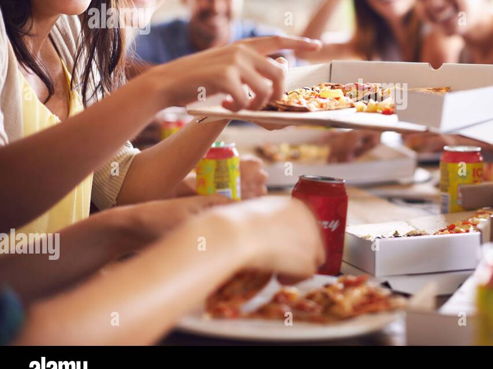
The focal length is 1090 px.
how long is the red soda can at (326, 214) actually, not in the image
Report lengths in mm. 113 millimeters.
